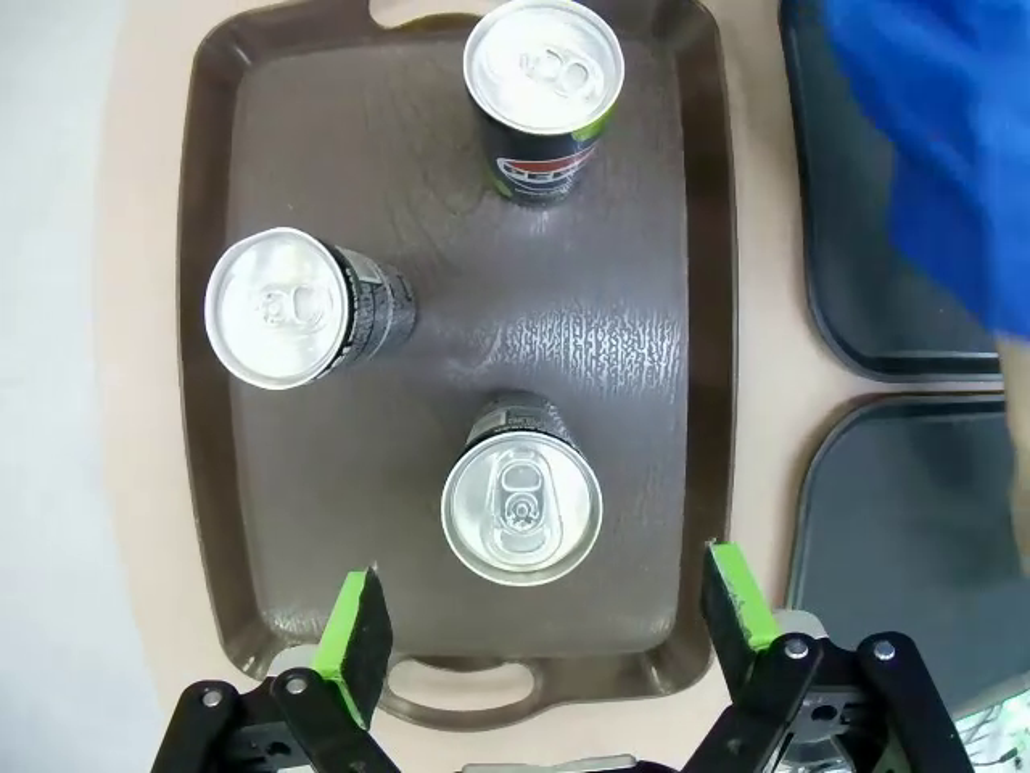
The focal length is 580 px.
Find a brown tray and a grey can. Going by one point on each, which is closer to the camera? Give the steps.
Brown tray: pixel (330, 124), depth ≈ 28.0 cm
Grey can: pixel (520, 506), depth ≈ 17.8 cm
Depths: 17.8 < 28.0
Closer: grey can
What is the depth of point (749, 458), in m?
0.302
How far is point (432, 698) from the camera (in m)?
0.309
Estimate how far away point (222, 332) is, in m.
0.178
